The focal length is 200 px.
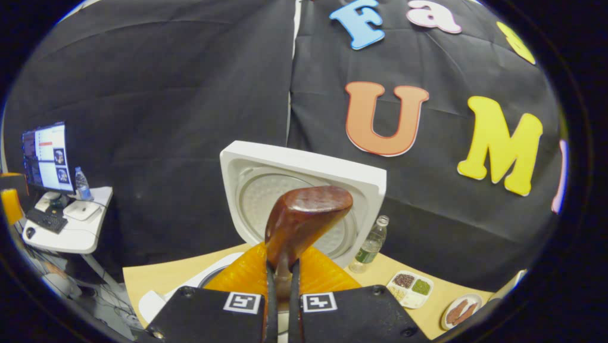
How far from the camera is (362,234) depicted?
0.218 meters

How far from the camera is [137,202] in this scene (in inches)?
26.02

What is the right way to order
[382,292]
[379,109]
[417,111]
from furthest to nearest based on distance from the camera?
[379,109] > [417,111] > [382,292]

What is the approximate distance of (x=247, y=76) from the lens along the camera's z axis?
0.817 meters

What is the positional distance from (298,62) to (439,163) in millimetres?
752

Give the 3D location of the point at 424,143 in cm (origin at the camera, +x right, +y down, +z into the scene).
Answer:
(41.4, -10.0, 55.2)

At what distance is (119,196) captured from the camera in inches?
23.16

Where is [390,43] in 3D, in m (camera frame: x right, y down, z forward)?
(0.352, -0.531, 0.514)

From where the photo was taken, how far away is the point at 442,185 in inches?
20.73

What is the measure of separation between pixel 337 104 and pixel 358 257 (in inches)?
23.44

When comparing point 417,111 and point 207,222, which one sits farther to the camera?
point 207,222

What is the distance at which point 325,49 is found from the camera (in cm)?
66.4

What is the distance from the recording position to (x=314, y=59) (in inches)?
27.68

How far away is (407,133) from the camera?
22.96 inches

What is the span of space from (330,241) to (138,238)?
104.1 centimetres

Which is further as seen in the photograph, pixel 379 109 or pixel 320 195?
pixel 379 109

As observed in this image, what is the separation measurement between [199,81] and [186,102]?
5.43 inches

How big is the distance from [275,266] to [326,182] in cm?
13.1

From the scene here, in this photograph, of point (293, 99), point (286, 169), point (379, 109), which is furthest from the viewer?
point (293, 99)

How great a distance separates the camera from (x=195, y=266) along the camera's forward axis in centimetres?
41.1

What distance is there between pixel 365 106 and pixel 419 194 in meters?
0.400

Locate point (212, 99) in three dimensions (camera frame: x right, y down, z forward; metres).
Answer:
(-0.447, -0.409, 0.824)

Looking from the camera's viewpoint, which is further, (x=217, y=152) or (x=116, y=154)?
(x=217, y=152)
